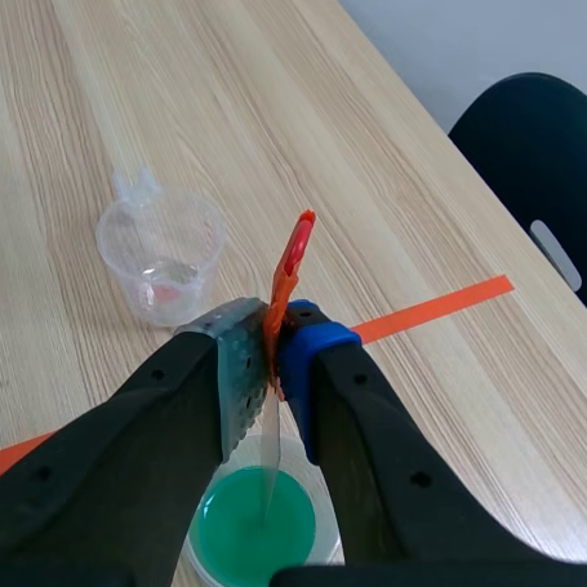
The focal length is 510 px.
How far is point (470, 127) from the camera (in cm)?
67.5
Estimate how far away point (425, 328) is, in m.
0.48
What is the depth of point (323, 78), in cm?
65.5
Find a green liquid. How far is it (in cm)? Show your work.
Position in the image: (243, 545)
Edges: (204, 566), (302, 488)
Apparent size = √((302 − 204)² + (566 − 488)²) = 125 px
Physical size ≈ 8.2 cm
Depth = focal length × physical size ÷ apparent size = 510 × 8.2 ÷ 125 = 33.5 cm
